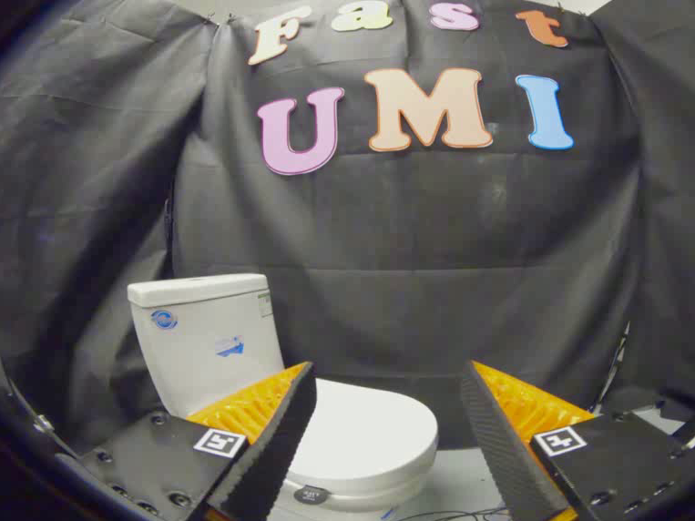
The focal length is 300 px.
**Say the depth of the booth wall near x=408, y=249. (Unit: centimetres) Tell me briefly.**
The depth of the booth wall near x=408, y=249 is 78.9 cm.

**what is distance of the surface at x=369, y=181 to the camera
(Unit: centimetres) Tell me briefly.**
From the viewpoint of this photo, the surface at x=369, y=181 is 78.6 cm away.

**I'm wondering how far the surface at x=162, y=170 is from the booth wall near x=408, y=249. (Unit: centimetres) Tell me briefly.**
Between the booth wall near x=408, y=249 and the surface at x=162, y=170, the distance is 87.2 cm.

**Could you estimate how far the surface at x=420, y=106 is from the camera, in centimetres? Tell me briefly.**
The camera sees the surface at x=420, y=106 at a depth of 70.2 cm.

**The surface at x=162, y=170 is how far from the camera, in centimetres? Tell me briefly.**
The surface at x=162, y=170 appears at a camera distance of 84.1 cm.

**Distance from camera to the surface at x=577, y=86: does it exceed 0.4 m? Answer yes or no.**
Yes

